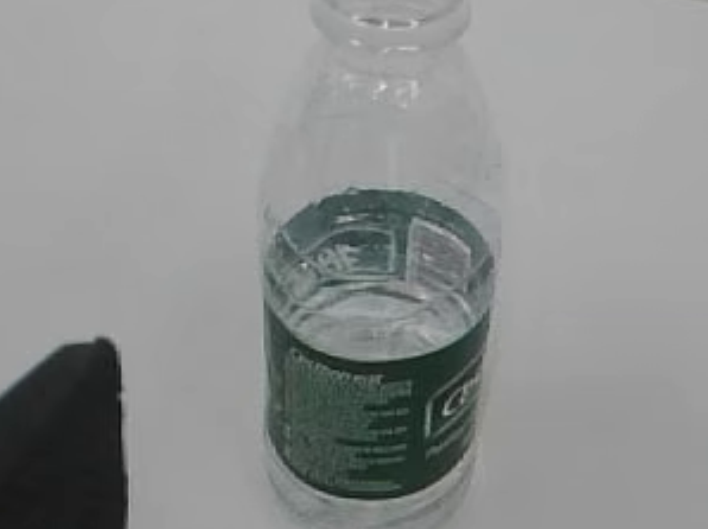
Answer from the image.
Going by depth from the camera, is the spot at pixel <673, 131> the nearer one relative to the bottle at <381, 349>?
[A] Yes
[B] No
[B]
